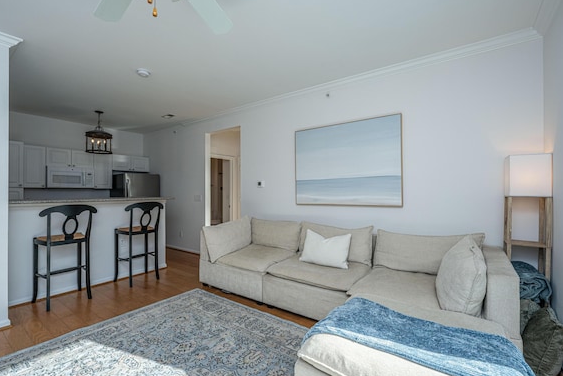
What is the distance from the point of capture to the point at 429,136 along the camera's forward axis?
2895 millimetres

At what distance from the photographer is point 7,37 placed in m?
2.35

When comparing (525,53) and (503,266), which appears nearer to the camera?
(503,266)

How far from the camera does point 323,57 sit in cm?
285

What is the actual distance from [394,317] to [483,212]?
1.69m

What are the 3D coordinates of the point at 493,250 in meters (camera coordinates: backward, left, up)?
(-2.41, -1.81, -0.54)

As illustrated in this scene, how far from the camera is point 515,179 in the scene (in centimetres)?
225

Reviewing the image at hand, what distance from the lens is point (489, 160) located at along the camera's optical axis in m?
2.61

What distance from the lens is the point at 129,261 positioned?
344 centimetres

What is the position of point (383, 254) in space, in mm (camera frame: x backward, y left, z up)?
(-2758, -1008, -664)

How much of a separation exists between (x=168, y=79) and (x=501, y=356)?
375cm

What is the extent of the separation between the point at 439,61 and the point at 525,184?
142 cm

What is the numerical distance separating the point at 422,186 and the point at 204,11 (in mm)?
2537

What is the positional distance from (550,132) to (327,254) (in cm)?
208

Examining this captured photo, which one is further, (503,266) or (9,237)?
(9,237)

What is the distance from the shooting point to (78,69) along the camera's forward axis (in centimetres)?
301

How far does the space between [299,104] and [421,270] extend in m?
2.50

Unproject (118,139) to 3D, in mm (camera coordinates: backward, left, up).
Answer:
(-5959, 3599, 1063)

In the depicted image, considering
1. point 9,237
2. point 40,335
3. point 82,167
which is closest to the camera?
point 40,335

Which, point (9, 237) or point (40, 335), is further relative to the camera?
point (9, 237)

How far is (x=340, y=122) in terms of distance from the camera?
344cm

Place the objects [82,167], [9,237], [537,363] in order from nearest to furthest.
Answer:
[537,363] → [9,237] → [82,167]

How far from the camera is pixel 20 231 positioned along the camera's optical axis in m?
2.82
